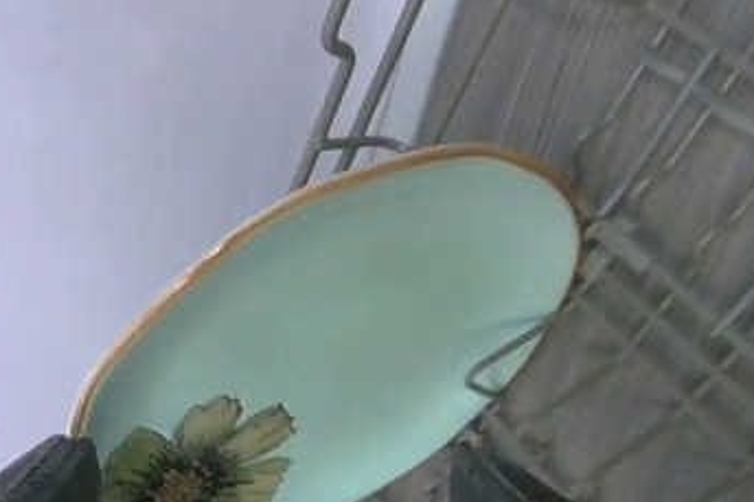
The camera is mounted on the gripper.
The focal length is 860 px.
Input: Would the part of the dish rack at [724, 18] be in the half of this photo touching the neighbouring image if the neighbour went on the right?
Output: Yes.
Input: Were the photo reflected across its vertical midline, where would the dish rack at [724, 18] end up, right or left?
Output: Left.
